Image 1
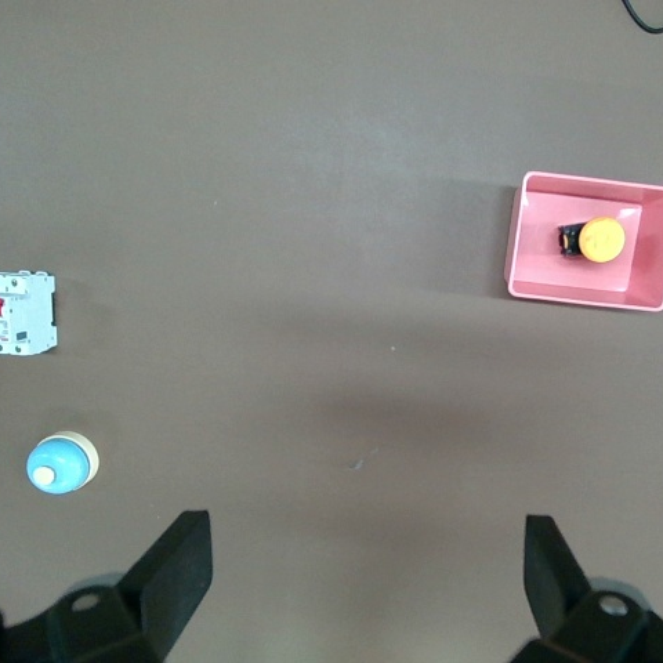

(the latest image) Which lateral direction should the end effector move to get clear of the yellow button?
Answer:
Left
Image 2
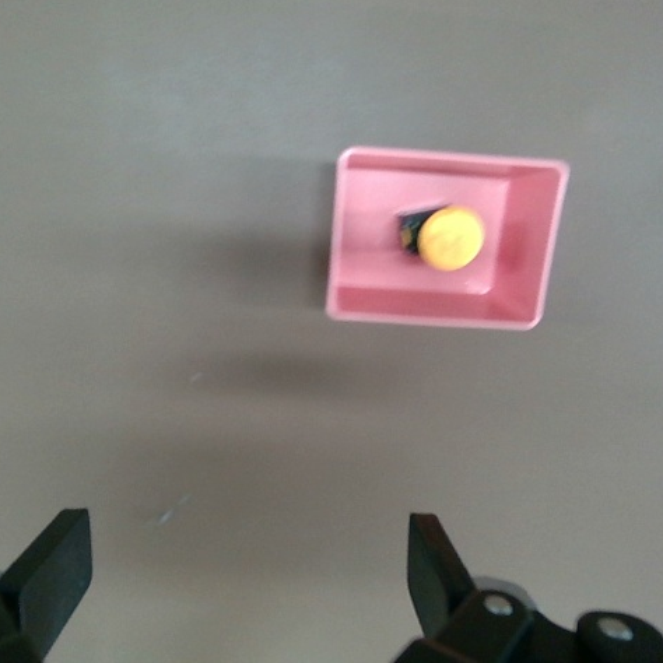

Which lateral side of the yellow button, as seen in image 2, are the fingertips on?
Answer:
Left
